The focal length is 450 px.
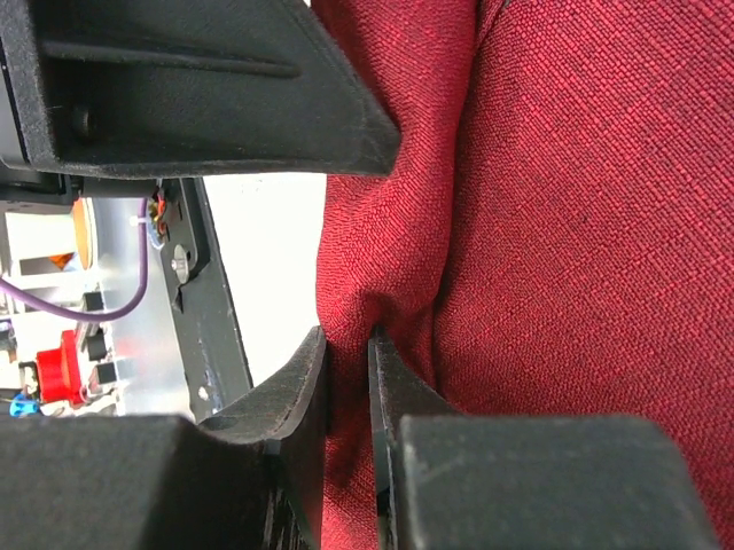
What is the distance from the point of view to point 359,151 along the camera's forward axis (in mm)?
115

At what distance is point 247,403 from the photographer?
3.34 inches

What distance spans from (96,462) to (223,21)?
9.2 centimetres

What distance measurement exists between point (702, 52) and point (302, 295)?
0.17m

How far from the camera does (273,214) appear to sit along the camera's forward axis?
0.23 metres

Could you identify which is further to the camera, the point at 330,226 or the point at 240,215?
the point at 240,215

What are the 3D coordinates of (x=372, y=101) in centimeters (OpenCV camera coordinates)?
(0.0, -4.3, 11.0)

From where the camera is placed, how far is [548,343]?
0.372ft

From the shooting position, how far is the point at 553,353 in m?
0.11

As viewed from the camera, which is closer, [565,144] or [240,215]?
[565,144]

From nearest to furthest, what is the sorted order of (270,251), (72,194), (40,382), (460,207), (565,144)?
(565,144) < (460,207) < (270,251) < (72,194) < (40,382)

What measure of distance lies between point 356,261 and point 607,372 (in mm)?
68

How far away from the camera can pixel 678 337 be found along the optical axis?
0.301ft

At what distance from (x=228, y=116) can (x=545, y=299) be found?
88 millimetres

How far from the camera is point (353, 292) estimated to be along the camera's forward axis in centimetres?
12.6

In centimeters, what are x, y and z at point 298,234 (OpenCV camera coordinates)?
(-3.4, -2.0, 21.3)

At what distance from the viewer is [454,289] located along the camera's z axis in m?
0.13
